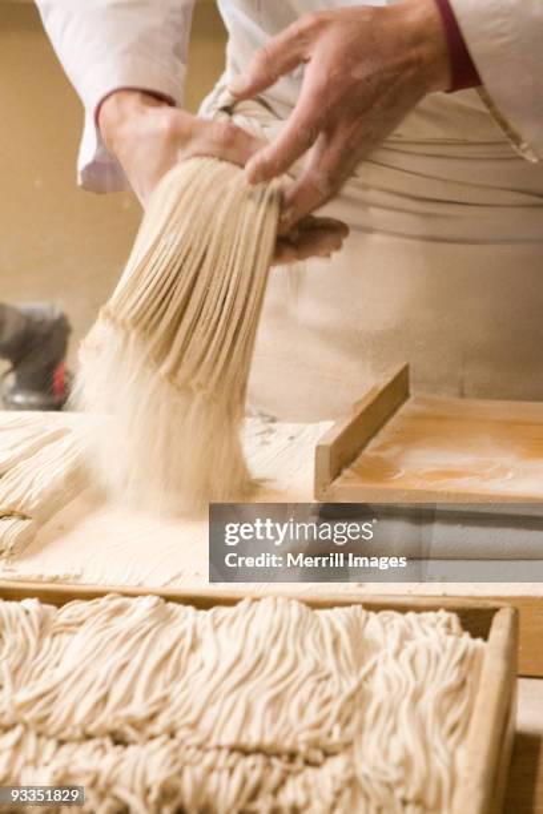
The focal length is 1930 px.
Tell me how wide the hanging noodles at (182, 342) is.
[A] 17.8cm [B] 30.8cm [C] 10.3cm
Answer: C
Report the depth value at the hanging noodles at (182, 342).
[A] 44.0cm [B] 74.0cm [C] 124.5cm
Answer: C
